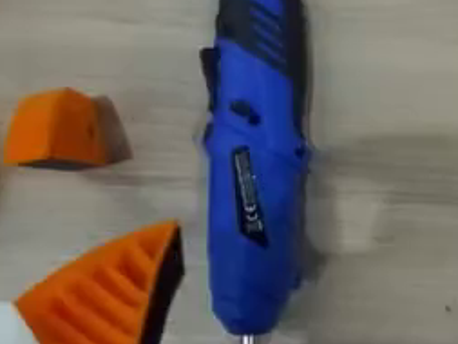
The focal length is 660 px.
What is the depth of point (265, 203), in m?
0.34
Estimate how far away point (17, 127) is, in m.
0.30
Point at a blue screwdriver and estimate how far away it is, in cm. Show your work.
Pixel: (257, 147)
Opposite edges: (209, 159), (308, 157)
Span in the image = √((308 − 209)² + (159 − 157)²) = 99 px
Actual span ≈ 5.2 cm
Distance from the camera = focal length × actual span ÷ span in the image = 660 × 5.2 ÷ 99 = 34.7 cm
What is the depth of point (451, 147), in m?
0.38
